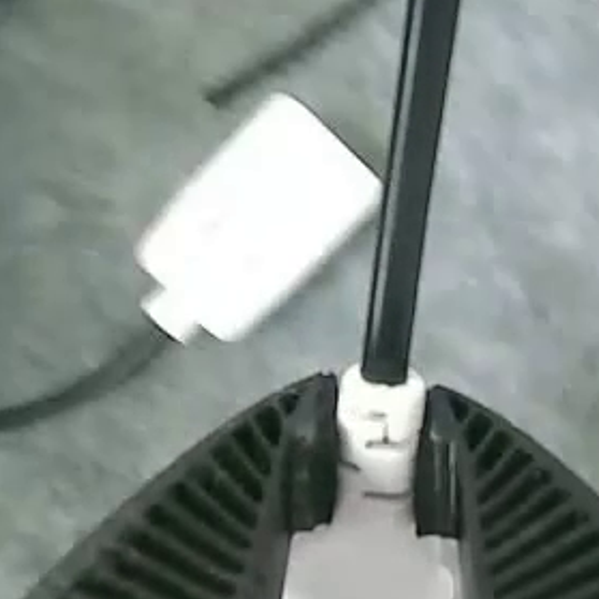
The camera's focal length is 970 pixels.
The real-world length of the white plug @ [284, 192] comes to approximately 5.9 cm.
The white plug @ [284, 192] appears at a camera distance of 22.2 cm.
A grasp on the white plug @ [284, 192] requires a jaw opening of about 3.5 cm.
